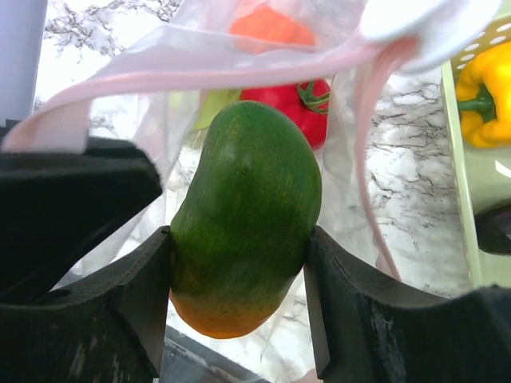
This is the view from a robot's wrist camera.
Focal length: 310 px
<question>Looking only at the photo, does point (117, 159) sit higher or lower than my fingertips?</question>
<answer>higher</answer>
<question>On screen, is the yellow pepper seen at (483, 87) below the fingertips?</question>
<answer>no</answer>
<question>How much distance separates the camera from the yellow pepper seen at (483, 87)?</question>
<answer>roughly 213 millimetres</answer>
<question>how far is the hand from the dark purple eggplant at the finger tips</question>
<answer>roughly 191 millimetres</answer>
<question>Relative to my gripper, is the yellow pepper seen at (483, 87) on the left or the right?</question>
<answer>right</answer>
